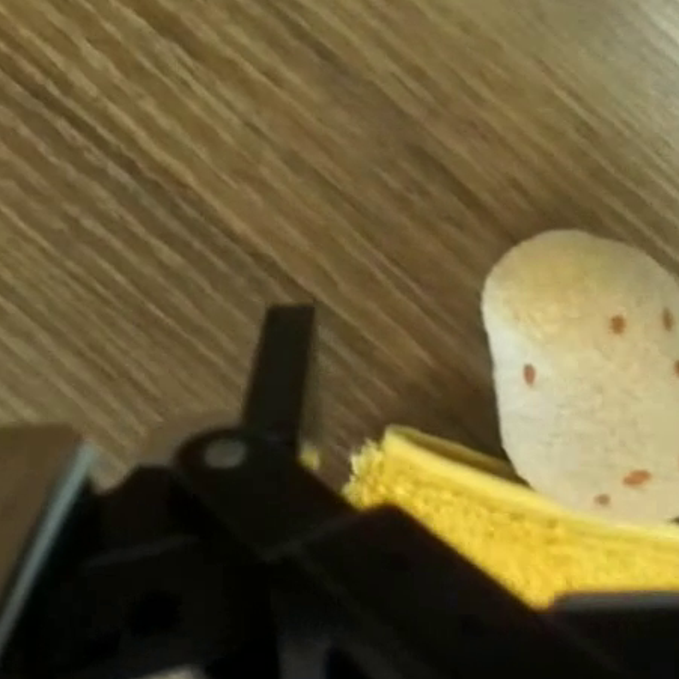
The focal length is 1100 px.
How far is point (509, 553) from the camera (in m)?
0.220
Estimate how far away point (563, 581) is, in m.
0.221
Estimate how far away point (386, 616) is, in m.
0.084
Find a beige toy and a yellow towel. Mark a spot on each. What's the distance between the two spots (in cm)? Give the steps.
Beige toy: at (604, 387), depth: about 19.5 cm
Yellow towel: at (557, 553), depth: about 22.0 cm
Offset in the image plane: about 3.7 cm
Depth offset = 22.0 - 19.5 = 2.5 cm
Distance = sqrt(offset in the image plane^2 + depth offset^2) = sqrt(3.7^2 + 2.5^2) = 4.5 cm
